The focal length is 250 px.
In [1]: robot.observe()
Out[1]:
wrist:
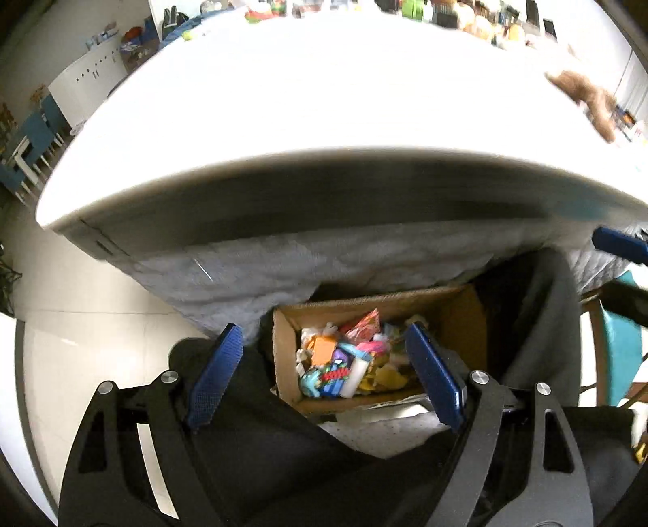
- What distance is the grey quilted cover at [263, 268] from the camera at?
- The distance from the camera to the grey quilted cover at [263, 268] is 7.9 inches.
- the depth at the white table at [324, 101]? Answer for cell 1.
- The range from the camera to the white table at [324, 101] is 4.3 inches.
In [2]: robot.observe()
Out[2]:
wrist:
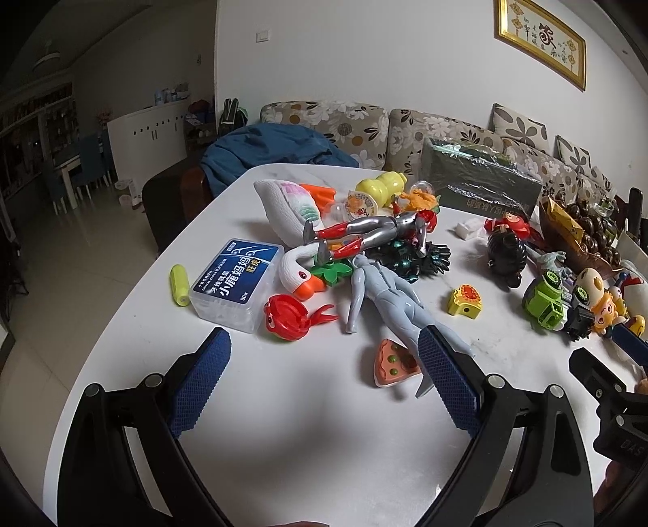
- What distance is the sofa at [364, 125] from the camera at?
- From the lens, the sofa at [364, 125] is about 48.6 inches away.
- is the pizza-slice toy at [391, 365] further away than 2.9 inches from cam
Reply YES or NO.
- YES
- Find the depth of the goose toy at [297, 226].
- Along the camera's viewing axis, the goose toy at [297, 226] is 9.4 inches out.
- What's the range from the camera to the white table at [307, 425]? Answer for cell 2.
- From the lens, the white table at [307, 425] is about 5.4 inches away.
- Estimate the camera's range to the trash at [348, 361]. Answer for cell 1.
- The trash at [348, 361] sits 22.4 inches from the camera.
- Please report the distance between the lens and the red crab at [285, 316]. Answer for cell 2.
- From where the picture was taken, the red crab at [285, 316] is about 7.1 inches away.
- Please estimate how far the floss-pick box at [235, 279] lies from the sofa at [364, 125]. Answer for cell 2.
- The floss-pick box at [235, 279] and the sofa at [364, 125] are 52.5 inches apart.
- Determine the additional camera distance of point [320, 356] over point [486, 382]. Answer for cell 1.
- With point [486, 382] set to zero depth, point [320, 356] sits at 19.7 inches.
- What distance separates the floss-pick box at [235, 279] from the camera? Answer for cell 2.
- The floss-pick box at [235, 279] appears at a camera distance of 7.7 inches.
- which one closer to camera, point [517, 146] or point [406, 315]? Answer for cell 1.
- Out of point [517, 146] and point [406, 315], closest to the camera is point [517, 146].
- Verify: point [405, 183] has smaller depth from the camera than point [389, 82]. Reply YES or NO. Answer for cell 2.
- YES
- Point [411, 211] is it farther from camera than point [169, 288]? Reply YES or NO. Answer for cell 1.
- NO
